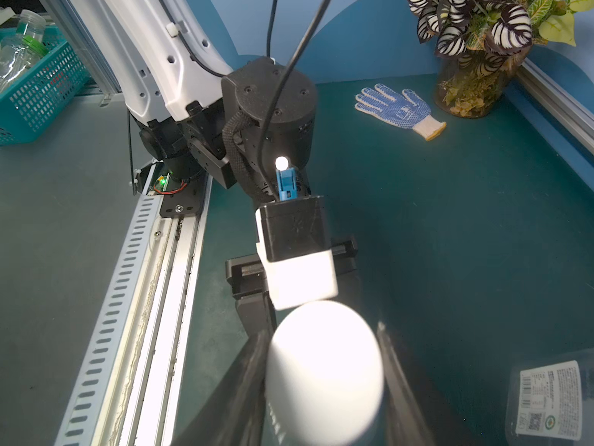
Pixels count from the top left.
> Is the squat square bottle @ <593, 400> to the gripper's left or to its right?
Right
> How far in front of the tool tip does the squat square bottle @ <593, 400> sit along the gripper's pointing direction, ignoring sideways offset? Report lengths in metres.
0.058 metres
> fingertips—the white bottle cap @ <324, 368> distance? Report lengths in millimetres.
12 millimetres
